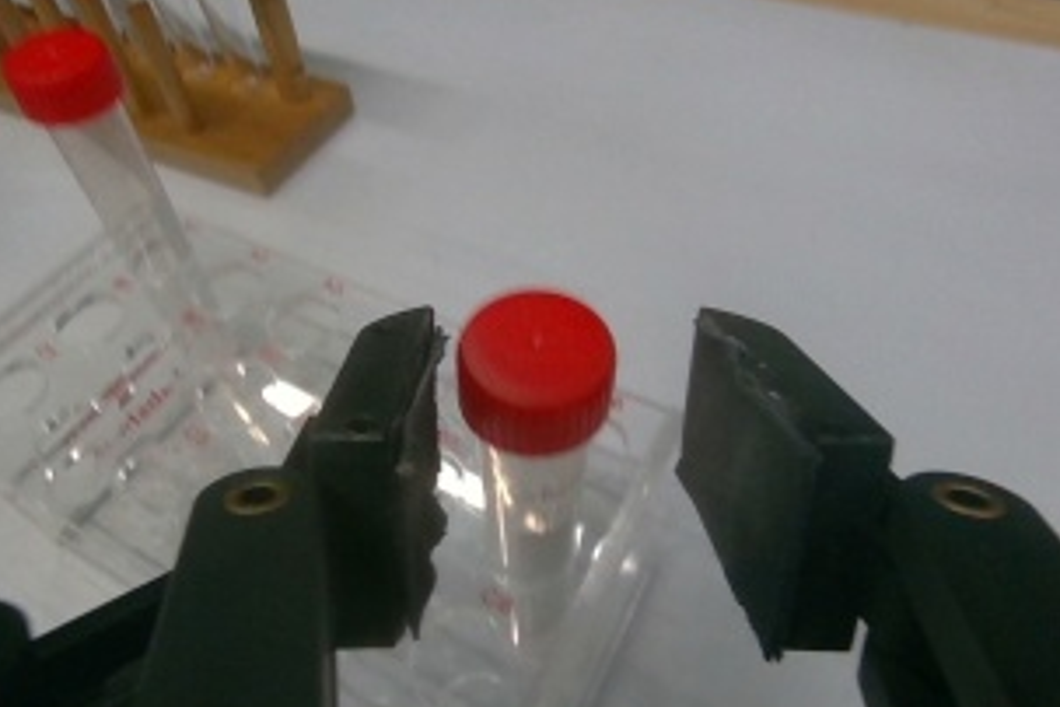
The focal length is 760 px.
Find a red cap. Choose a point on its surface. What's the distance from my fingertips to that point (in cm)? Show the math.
Where the fingertips would meet: at (548, 376), depth ~ 11.2 cm
Red cap: at (61, 64), depth ~ 15.0 cm
Ahead = object depth - fingertip depth = 15.0 - 11.2 = 3.8 cm
Right of the fingertips ~ -9.4 cm
Down from the fingertips ~ -6.0 cm
Total distance = sqrt(ahead**2 + right**2 + down**2) = sqrt(3.8**2 + (-9.4)**2 + (-6.0)**2) = 11.8 cm
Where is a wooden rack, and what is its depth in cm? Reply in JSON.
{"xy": [236, 113], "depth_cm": 33.2}
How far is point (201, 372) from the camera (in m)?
0.173
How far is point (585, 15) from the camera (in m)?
0.398
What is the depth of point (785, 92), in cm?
34.5
